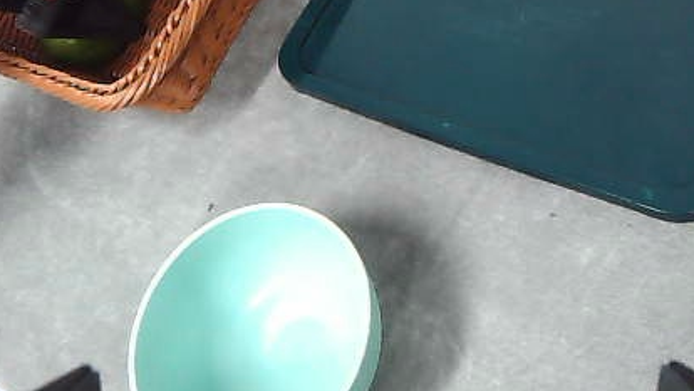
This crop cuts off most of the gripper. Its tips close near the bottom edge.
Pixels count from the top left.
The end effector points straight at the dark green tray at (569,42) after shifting 0.097 meters to the right and 0.010 meters up.
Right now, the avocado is 0.430 meters from the gripper tips.
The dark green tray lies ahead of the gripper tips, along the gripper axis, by 0.287 meters.
